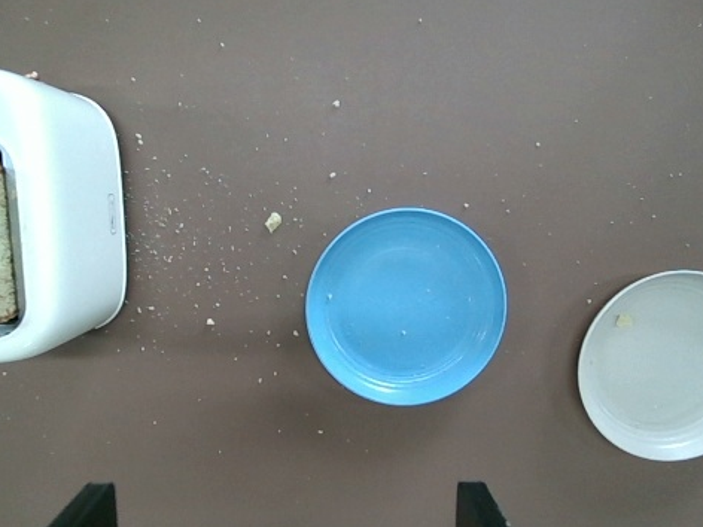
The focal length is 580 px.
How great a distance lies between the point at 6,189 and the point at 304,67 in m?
0.290

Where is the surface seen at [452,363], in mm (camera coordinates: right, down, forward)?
(101, 102, 586)

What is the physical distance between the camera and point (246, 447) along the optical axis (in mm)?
600

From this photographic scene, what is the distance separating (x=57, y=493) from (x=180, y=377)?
0.191 m

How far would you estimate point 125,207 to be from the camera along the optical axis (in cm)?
56.8

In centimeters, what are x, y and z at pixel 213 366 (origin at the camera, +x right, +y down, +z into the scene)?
(-14.3, 10.7, 59.0)

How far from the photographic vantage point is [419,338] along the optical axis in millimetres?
586

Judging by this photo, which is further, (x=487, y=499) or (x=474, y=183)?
(x=474, y=183)

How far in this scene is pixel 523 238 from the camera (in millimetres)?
586

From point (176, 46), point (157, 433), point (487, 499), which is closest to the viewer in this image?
point (487, 499)

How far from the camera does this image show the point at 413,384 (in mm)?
586

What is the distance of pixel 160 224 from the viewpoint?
0.571 metres

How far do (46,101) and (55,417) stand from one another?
1.108ft

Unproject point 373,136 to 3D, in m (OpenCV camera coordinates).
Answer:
(0.021, -0.125, 0.570)

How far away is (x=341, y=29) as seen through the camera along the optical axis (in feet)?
1.831

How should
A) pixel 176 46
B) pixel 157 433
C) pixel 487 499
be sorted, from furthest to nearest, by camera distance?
pixel 157 433, pixel 176 46, pixel 487 499

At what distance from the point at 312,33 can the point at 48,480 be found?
539 millimetres

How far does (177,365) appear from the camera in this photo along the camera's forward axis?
588mm

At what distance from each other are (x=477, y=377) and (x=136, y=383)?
35.4 centimetres

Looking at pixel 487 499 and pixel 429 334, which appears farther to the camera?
pixel 429 334

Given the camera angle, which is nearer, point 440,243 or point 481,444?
point 440,243

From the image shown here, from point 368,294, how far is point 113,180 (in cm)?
26.7

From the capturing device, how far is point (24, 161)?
0.408 m
